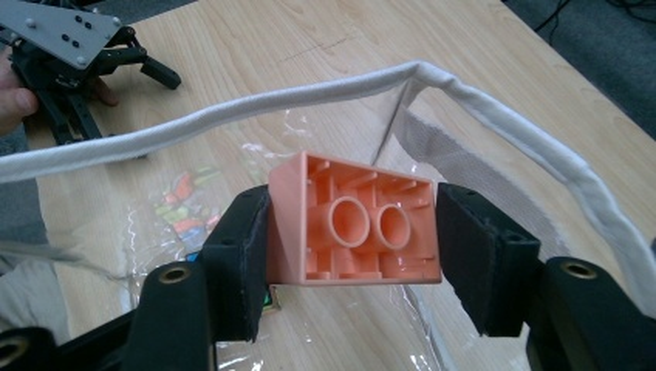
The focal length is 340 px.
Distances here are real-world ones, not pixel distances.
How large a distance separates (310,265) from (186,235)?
0.268 m

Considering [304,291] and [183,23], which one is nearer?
[304,291]

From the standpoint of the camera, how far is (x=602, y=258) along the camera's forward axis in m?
0.311

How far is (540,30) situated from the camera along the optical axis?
52.02 inches

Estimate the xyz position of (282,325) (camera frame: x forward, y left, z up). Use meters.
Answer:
(0.287, 0.038, -0.120)

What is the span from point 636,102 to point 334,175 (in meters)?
1.561

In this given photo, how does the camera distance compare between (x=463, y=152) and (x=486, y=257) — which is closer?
(x=486, y=257)

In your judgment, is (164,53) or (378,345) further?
(164,53)

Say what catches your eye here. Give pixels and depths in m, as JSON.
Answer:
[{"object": "peach toy brick", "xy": [353, 221], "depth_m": 0.094}]

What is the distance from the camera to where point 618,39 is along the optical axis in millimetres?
1301

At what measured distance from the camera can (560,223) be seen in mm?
324

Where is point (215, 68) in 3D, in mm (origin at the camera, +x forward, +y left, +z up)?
(402, 134, 141)

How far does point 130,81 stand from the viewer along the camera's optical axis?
39.5 centimetres

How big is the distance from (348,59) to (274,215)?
35.7cm

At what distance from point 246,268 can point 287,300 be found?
24.1cm

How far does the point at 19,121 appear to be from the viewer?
0.289 m

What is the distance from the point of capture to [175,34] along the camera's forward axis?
42.4 cm

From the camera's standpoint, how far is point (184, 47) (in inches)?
16.38
